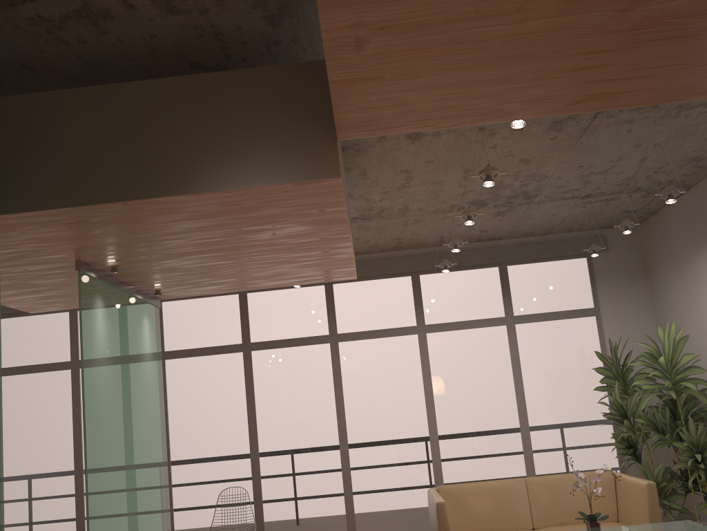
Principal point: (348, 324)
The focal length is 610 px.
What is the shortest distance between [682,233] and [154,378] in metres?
5.25

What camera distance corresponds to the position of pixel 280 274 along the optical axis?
4418 millimetres

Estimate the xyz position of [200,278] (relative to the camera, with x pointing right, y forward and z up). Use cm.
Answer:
(-106, 433, 32)

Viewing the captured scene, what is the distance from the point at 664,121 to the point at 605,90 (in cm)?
220

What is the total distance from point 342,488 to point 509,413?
205 cm

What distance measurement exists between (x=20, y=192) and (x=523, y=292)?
5529 millimetres

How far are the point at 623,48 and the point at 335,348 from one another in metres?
5.12

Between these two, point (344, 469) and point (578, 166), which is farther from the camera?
point (344, 469)

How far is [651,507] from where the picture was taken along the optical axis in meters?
4.89

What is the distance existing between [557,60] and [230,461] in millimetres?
5721

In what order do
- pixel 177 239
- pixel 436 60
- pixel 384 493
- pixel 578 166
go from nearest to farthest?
pixel 436 60
pixel 177 239
pixel 578 166
pixel 384 493

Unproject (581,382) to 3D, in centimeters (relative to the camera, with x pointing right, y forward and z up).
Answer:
(262, 687, -64)

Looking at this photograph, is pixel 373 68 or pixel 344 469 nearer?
pixel 373 68

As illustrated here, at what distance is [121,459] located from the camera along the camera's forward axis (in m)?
3.87

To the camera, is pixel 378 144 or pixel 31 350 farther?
pixel 31 350

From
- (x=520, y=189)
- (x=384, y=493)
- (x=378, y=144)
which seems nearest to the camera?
(x=378, y=144)

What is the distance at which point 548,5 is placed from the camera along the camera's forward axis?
1930mm

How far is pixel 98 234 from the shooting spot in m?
3.16

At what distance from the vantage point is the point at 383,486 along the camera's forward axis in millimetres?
6814

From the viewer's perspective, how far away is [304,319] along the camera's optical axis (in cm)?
711

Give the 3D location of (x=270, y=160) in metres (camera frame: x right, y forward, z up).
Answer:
(-0.35, 2.74, 0.74)

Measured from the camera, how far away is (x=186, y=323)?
7.17 metres

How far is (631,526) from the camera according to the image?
4.47 m
